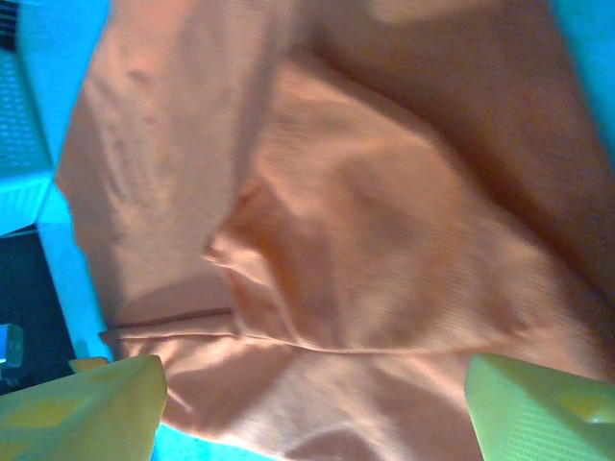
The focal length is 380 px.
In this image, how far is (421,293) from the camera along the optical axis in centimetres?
14.7

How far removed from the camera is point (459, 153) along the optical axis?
12.5 centimetres

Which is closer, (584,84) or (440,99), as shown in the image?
(584,84)

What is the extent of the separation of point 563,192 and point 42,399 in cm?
13.5

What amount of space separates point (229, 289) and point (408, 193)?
0.500 feet

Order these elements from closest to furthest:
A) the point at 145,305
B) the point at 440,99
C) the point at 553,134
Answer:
the point at 553,134, the point at 440,99, the point at 145,305

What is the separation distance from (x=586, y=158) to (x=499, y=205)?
0.086ft

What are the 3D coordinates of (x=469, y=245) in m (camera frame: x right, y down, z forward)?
(0.055, 0.004, 0.129)

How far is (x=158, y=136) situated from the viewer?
283 millimetres

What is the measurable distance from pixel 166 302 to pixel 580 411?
0.323 m

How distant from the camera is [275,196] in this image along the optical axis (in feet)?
0.649

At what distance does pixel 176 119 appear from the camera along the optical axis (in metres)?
0.257

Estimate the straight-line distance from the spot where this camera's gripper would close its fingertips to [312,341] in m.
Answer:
0.106

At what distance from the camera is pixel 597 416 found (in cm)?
7.0

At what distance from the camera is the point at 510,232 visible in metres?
0.119

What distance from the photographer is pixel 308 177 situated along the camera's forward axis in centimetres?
17.7

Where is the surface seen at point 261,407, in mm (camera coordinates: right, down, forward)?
(-31, 115, 249)

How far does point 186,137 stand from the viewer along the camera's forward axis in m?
0.251

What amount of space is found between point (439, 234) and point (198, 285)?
0.662 ft

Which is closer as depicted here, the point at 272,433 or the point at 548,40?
the point at 548,40

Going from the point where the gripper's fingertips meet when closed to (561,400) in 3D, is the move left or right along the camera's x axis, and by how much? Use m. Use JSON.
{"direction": "right", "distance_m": 0.045}

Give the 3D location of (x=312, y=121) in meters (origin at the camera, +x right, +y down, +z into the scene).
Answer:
(0.002, -0.050, 0.168)

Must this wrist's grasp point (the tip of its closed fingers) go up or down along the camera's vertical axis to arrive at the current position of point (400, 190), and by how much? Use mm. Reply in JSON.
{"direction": "up", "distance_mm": 51}

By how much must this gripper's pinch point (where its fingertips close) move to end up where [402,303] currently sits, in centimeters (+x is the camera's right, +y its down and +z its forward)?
(3.7, -0.6, 6.1)

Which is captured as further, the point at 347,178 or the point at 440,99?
the point at 347,178

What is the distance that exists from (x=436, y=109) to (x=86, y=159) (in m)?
0.415

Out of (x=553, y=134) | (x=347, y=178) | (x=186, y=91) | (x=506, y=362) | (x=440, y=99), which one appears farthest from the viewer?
(x=186, y=91)
